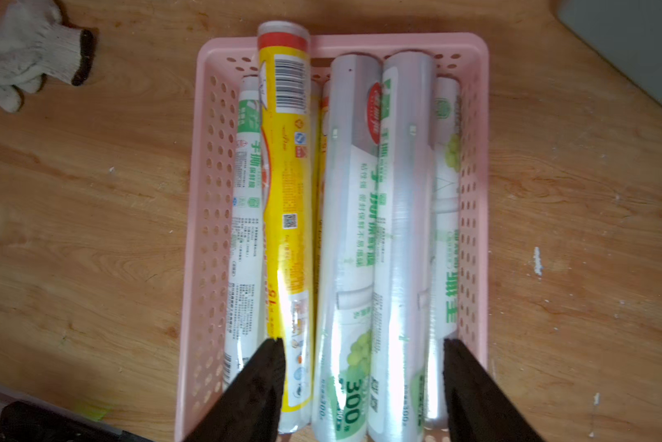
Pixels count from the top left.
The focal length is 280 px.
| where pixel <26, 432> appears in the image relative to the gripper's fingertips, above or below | Below |
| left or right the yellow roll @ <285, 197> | Left |
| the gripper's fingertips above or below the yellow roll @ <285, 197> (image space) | Below |
